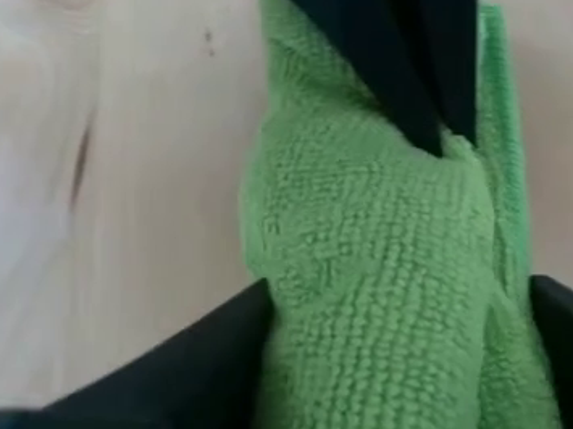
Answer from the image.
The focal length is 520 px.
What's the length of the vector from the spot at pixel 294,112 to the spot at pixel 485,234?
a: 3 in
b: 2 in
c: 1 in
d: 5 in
b
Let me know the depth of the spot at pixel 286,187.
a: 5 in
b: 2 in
a
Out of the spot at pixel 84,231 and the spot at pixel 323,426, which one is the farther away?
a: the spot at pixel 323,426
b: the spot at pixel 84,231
b
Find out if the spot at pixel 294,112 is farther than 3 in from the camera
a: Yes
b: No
a
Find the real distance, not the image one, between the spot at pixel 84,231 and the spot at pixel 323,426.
3 in
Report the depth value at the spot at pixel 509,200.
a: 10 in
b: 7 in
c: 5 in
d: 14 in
c
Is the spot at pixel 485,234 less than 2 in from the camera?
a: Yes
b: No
b
